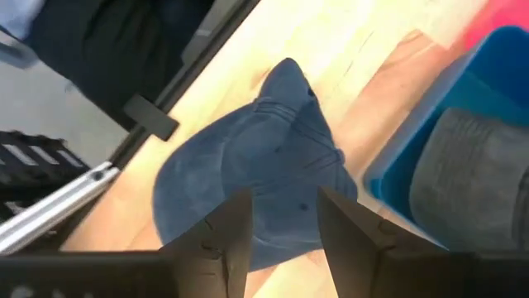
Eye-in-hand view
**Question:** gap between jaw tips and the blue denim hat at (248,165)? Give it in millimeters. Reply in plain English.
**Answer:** Roughly 149 mm.

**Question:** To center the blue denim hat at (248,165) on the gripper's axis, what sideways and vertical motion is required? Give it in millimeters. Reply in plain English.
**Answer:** Go 24 mm left and 48 mm down.

